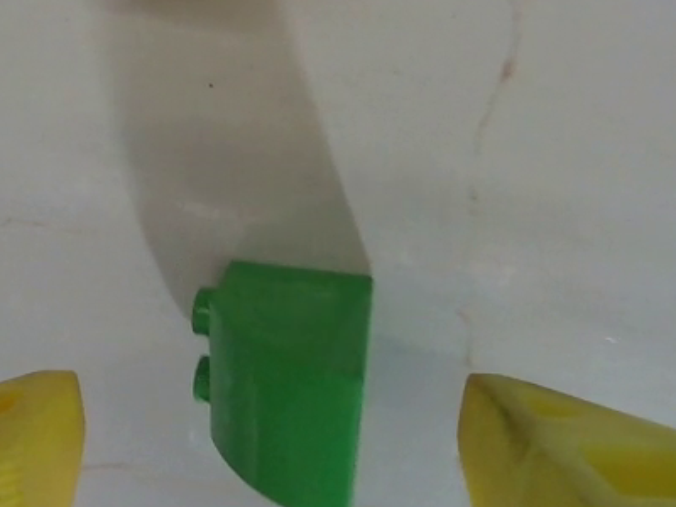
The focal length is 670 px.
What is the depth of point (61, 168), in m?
0.134
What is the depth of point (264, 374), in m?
0.110
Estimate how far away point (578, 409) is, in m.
0.079
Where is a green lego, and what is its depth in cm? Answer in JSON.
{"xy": [279, 379], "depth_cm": 10.8}
